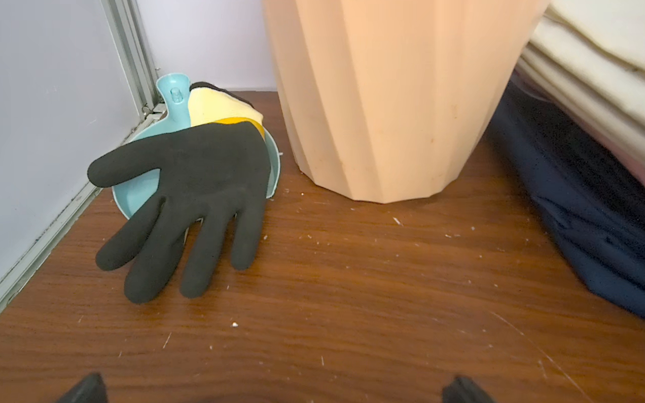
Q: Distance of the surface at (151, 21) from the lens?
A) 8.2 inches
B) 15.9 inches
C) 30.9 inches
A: B) 15.9 inches
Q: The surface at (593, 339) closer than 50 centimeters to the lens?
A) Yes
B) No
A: A) Yes
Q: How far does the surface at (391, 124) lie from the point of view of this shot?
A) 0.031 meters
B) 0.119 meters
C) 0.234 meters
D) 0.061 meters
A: C) 0.234 meters
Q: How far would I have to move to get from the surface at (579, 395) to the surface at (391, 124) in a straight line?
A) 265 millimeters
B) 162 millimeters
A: B) 162 millimeters
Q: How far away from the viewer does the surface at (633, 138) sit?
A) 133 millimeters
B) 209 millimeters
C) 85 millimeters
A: B) 209 millimeters
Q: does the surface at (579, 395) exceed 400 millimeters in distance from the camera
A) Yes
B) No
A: B) No
